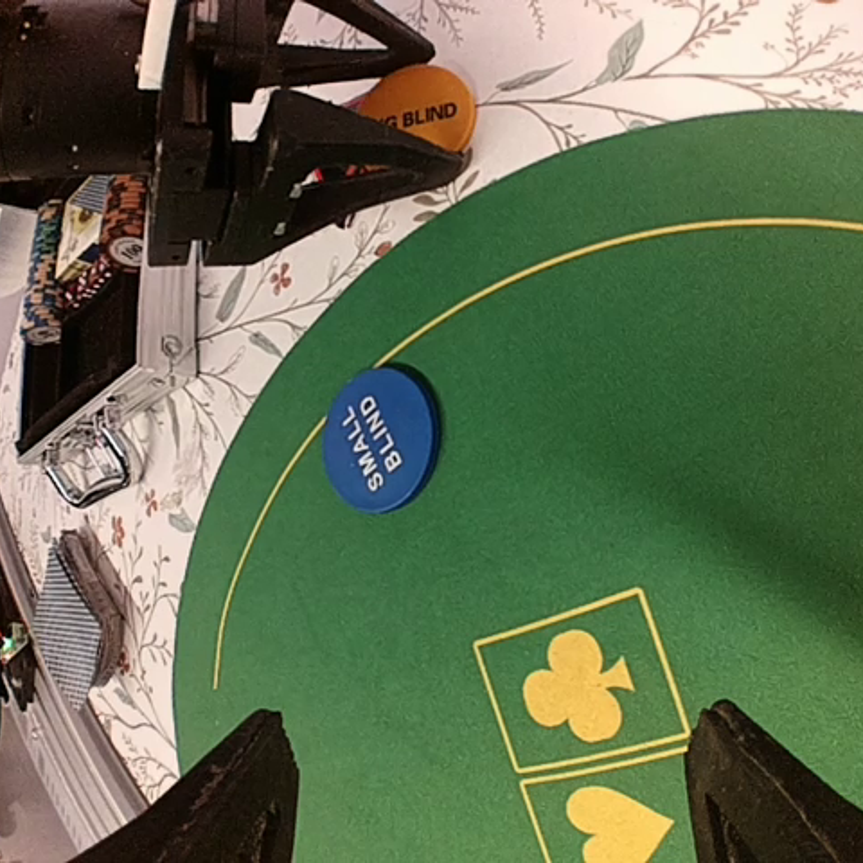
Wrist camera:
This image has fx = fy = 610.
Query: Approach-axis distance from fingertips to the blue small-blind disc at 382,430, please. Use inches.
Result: 4.6
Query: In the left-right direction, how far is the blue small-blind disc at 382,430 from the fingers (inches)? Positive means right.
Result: -1.3
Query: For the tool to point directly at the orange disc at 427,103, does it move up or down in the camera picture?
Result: up
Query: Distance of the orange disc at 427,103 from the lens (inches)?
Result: 7.9
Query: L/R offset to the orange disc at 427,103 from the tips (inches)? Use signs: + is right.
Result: -0.8
